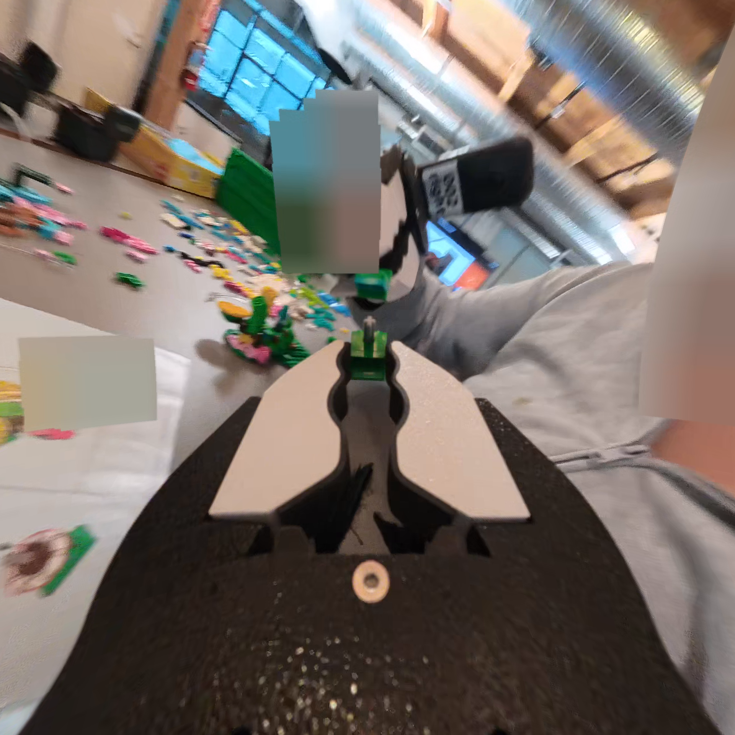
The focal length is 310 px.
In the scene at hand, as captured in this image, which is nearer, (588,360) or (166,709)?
(166,709)

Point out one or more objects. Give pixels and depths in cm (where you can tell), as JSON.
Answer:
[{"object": "grey table", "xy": [119, 294], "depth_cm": 26.2}, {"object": "grey pin", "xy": [370, 331], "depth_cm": 13.5}, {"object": "scattered bricks", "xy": [222, 238]}]

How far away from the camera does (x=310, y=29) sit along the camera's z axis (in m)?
4.228

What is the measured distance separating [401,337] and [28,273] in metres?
0.333

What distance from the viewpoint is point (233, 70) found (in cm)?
454.2

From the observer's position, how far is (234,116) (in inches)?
181.30

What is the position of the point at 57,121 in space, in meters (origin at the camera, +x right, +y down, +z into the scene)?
(-0.425, -0.337, 0.423)

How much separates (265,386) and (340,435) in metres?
0.225

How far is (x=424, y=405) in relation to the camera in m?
0.092

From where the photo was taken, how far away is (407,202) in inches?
8.79

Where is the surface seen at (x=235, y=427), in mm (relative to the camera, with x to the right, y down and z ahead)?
(-36, 16, 83)

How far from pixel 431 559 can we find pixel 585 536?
0.106 feet

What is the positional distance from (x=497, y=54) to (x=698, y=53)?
2236mm

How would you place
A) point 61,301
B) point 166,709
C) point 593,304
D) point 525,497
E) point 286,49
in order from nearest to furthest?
point 166,709 → point 525,497 → point 61,301 → point 593,304 → point 286,49

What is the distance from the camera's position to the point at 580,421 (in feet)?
0.787

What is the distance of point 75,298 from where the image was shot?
0.227 meters

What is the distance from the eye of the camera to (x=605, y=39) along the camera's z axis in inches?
77.21

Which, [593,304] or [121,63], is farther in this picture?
[121,63]
